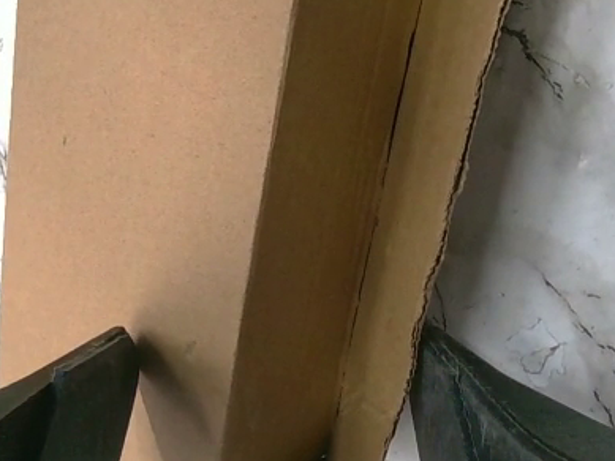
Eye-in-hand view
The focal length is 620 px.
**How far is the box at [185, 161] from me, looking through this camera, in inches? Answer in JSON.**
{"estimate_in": 5.3}

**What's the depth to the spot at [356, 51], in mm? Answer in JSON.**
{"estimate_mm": 132}

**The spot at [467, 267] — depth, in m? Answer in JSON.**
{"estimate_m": 0.155}

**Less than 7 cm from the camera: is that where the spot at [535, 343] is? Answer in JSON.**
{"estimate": false}

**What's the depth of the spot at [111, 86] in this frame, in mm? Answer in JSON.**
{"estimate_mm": 146}

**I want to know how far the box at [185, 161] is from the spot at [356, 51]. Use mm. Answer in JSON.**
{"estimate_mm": 43}

